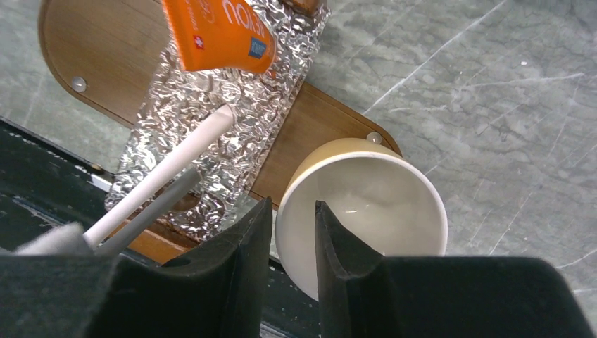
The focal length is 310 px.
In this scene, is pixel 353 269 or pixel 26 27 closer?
pixel 353 269

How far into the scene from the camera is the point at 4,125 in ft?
0.911

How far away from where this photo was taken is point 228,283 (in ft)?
0.227

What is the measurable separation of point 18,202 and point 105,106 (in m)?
0.151

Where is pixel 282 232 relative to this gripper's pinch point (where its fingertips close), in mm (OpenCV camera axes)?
(-4, 12, -6)

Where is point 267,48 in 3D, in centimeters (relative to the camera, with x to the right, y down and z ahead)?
(-1.9, -6.1, 15.5)

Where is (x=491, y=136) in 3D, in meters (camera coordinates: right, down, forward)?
(0.157, -0.026, 0.254)

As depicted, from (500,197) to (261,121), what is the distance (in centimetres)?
22.3

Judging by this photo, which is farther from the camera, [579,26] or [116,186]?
[579,26]

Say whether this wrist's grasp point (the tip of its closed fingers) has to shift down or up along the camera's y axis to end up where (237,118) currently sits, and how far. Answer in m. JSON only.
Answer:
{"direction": "up", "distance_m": 0.047}

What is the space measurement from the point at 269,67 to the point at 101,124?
19.3 cm

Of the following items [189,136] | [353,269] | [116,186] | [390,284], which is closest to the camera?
[390,284]

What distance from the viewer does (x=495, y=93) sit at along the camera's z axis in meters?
0.246

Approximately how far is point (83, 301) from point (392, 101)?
25.0cm

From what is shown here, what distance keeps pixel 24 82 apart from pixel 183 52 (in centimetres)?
28.9

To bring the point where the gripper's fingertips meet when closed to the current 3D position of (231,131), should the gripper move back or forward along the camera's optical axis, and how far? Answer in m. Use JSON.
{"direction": "forward", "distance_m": 0.030}

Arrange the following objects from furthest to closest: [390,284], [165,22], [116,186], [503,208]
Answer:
[503,208], [165,22], [116,186], [390,284]

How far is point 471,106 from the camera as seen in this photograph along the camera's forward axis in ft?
0.818

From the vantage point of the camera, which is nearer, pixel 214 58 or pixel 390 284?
pixel 390 284

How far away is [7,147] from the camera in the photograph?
281 millimetres

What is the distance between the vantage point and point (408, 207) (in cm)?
16.5

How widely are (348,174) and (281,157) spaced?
0.222 ft

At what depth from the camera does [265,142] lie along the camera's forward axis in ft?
0.603

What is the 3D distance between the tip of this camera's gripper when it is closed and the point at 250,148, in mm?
51

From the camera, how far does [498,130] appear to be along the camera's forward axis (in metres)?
0.252

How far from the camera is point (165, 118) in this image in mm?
181

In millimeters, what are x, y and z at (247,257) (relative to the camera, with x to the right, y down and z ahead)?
(-17, 26, 90)
